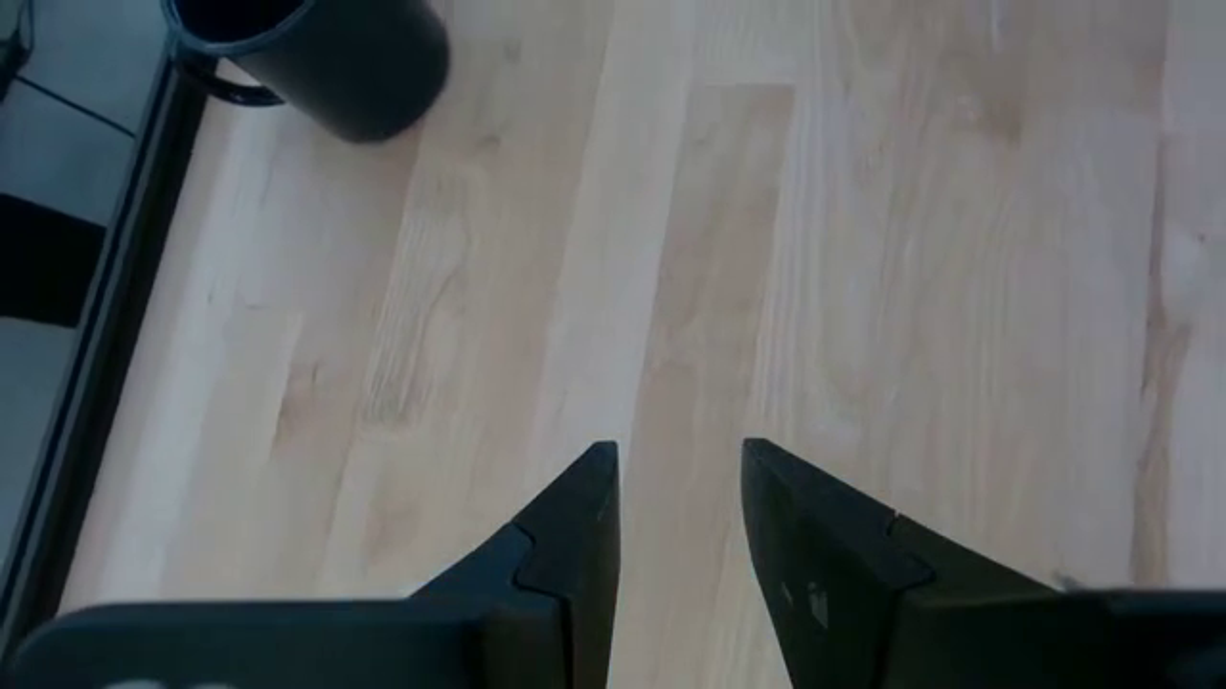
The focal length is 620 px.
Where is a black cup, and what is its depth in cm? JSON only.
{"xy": [328, 56], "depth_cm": 27.2}
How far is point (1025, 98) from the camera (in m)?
0.252
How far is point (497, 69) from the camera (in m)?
0.323
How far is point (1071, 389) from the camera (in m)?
0.229
